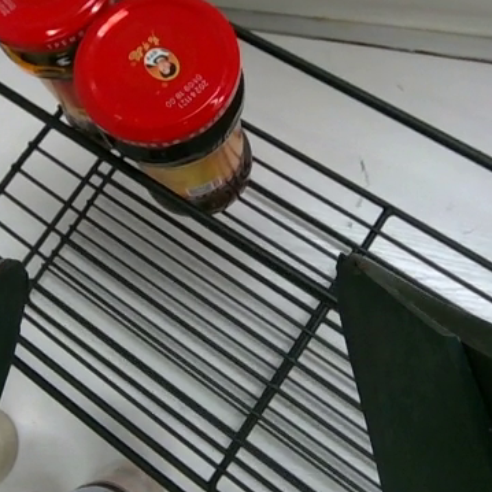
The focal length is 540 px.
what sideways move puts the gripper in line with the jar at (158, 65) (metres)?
left 0.010
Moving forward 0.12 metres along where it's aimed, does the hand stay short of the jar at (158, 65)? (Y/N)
N.
